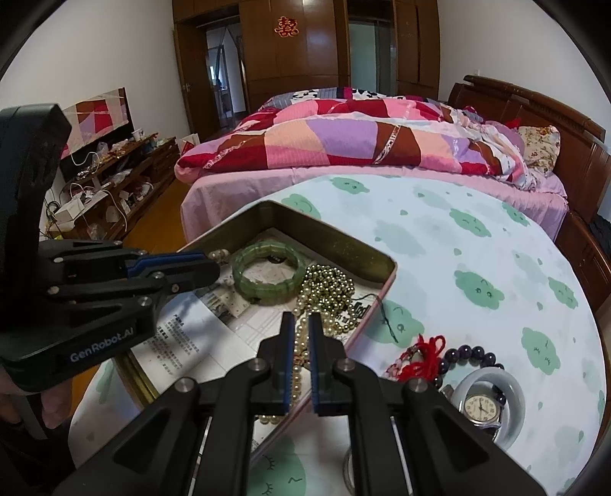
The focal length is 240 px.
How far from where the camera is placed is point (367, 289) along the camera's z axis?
0.20 meters

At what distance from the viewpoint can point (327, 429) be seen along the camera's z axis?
126 mm

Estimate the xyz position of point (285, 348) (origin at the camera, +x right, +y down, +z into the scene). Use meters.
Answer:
(-0.005, 0.035, 0.090)

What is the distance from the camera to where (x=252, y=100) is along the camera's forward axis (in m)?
2.60

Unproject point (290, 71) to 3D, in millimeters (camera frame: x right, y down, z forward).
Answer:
(-107, -2430, 2282)

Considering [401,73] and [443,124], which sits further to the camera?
[401,73]

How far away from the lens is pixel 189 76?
2.28 m

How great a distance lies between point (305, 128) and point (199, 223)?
20.67 inches

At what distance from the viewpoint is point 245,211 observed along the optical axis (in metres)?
0.22

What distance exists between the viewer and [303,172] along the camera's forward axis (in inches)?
28.97

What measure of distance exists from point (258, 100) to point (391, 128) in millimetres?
2651

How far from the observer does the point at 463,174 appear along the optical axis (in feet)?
2.35

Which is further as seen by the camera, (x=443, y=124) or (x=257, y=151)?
(x=443, y=124)

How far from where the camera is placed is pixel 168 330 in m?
0.17

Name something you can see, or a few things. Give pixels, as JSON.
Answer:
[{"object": "pearl strand", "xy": [299, 366]}]

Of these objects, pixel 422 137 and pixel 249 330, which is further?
pixel 422 137

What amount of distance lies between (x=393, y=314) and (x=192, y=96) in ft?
12.15

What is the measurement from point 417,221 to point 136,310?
30.4 cm
